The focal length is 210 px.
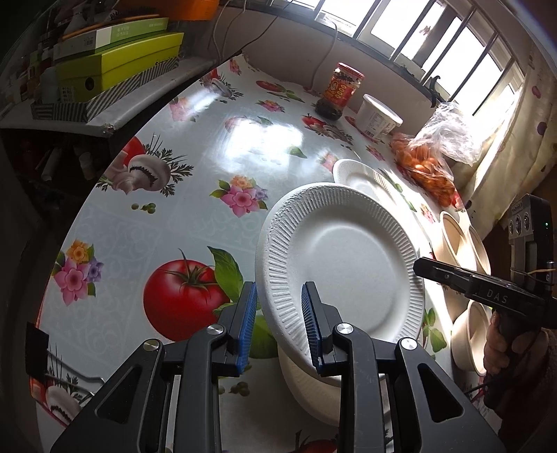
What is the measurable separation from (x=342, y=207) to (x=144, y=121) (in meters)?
0.386

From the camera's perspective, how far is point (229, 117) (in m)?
0.297

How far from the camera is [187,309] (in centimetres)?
14.6

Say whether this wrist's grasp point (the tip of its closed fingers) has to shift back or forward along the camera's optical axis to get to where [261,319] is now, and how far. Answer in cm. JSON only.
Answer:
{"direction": "forward", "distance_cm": 3.2}

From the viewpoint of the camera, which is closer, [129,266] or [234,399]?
[234,399]

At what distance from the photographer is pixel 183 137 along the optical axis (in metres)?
0.238

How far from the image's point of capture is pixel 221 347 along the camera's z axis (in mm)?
72

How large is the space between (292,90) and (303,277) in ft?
1.742

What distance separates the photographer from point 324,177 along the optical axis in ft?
0.952

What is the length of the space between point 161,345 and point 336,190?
17.9cm

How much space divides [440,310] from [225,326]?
0.326 m

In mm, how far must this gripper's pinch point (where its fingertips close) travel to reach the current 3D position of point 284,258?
23

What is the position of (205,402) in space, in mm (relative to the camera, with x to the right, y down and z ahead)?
(-19, 46, 43)

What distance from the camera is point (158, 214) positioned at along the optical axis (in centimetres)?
17.7

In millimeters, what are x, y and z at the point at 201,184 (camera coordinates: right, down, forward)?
(-79, -52, 211)

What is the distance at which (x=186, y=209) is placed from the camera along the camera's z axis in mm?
190

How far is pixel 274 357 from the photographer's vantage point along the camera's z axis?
0.487 feet

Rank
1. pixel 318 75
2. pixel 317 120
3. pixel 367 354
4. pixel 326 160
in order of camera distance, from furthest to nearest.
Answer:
pixel 318 75
pixel 317 120
pixel 326 160
pixel 367 354

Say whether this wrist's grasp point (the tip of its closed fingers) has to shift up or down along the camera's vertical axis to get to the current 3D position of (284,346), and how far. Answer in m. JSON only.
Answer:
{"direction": "down", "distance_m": 0.030}

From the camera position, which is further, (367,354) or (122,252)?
(122,252)

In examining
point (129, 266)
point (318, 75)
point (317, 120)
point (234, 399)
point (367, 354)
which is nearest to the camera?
point (367, 354)

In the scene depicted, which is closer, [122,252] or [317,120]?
[122,252]

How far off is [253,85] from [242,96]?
9.3cm

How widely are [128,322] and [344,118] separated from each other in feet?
1.947

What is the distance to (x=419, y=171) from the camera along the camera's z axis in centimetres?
42.3

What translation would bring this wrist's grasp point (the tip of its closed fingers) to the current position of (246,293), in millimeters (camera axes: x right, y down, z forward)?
(-16, -4, -23)

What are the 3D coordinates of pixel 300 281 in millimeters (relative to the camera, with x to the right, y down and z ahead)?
(16, 33, 144)
